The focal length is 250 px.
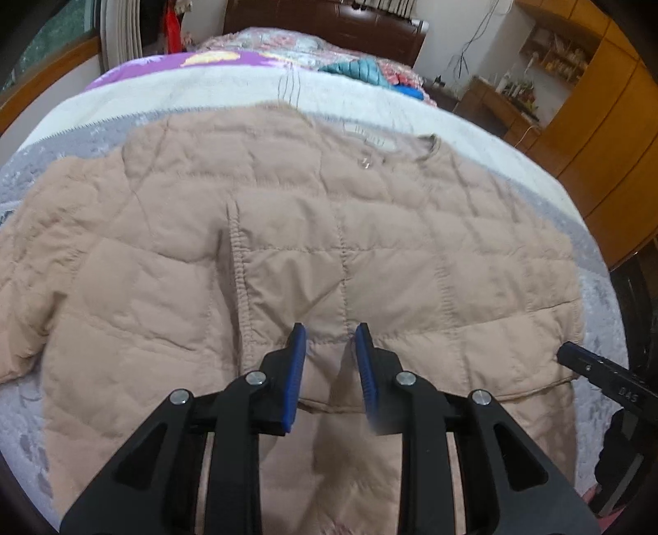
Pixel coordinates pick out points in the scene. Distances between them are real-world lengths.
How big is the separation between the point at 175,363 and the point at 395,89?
1271 millimetres

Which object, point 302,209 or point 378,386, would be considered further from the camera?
point 302,209

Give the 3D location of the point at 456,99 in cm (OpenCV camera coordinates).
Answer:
(121.7, -169.5, 182.1)

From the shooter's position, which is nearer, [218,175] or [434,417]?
[434,417]

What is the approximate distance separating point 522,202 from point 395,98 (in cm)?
27.7

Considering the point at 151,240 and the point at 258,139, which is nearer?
the point at 151,240

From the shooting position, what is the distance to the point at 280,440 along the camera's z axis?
0.10 meters

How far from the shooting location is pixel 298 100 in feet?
0.89

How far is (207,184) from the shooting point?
0.16 m

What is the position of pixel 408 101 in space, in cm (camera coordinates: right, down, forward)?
(14.1, -31.2, 37.0)

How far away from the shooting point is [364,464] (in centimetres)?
10.1

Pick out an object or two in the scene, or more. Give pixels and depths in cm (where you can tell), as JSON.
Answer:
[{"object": "dark headboard", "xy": [329, 20]}, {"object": "beige quilted jacket", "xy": [370, 246], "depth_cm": 15.5}, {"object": "elastic cuff", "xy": [238, 268], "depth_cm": 12.1}, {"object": "teal garment", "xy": [362, 69], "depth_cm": 88.5}]

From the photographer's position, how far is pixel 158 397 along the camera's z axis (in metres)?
0.09

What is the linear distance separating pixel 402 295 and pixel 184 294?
0.12m

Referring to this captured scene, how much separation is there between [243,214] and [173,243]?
49 mm

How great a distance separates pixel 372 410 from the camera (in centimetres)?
7.0

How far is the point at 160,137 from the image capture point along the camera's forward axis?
0.552ft

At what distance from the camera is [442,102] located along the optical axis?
6.084ft
